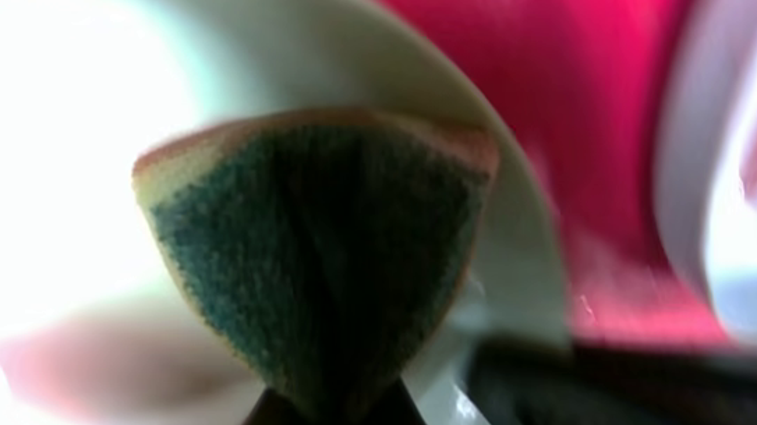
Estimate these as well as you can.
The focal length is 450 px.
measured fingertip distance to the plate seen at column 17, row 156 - 6.8 centimetres
